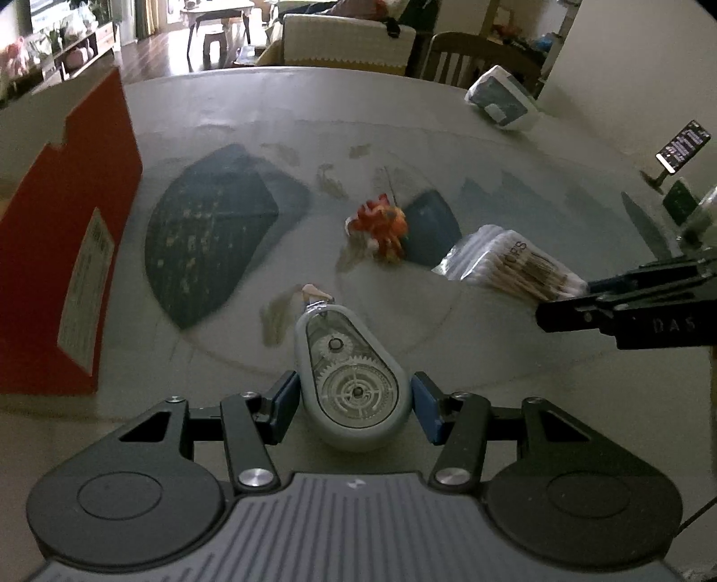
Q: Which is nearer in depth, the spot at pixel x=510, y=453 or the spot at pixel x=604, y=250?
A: spot at pixel x=510, y=453
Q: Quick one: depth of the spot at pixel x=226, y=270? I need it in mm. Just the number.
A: 204
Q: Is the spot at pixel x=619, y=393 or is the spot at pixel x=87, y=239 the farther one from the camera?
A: spot at pixel x=619, y=393
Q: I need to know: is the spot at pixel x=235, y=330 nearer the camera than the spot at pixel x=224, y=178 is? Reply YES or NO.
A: YES.
